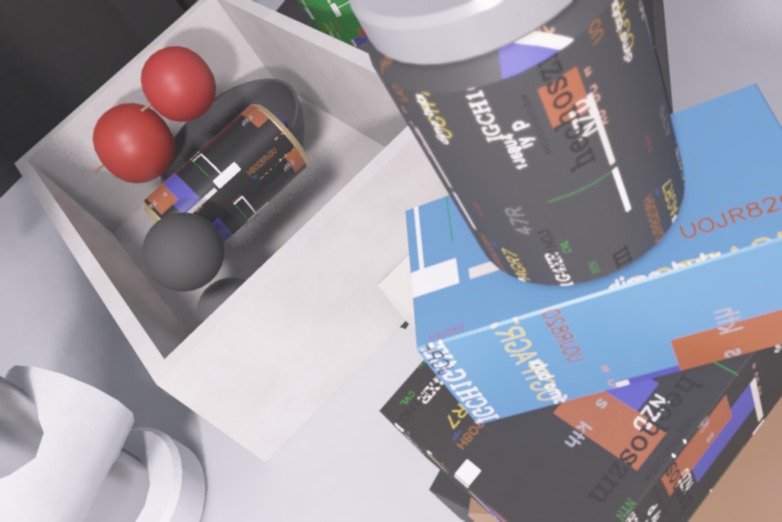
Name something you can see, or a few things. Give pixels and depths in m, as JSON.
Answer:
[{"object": "box", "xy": [629, 309], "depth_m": 0.260}, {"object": "can", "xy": [233, 173], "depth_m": 0.583}]

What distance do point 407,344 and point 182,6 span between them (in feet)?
1.721

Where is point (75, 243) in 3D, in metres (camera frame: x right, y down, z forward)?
(-0.244, -0.014, 0.594)

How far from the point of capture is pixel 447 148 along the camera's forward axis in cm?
21.5

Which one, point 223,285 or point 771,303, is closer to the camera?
point 771,303

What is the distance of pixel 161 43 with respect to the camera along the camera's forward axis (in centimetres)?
74.3

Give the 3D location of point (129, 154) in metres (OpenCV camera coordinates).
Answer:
(-0.227, -0.092, 0.665)

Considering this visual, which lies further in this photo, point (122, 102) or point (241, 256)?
point (122, 102)

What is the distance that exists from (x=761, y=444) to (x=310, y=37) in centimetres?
45.1

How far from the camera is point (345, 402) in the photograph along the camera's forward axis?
1.785 feet

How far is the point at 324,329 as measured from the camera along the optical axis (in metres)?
0.520

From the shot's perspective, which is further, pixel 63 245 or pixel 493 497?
pixel 63 245

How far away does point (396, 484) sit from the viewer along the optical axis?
1.602 feet

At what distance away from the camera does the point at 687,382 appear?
0.946 ft

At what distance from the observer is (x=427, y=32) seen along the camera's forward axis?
18.3 cm

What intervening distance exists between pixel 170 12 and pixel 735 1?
557 mm

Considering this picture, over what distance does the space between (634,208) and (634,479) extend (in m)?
0.105

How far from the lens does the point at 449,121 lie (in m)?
0.203
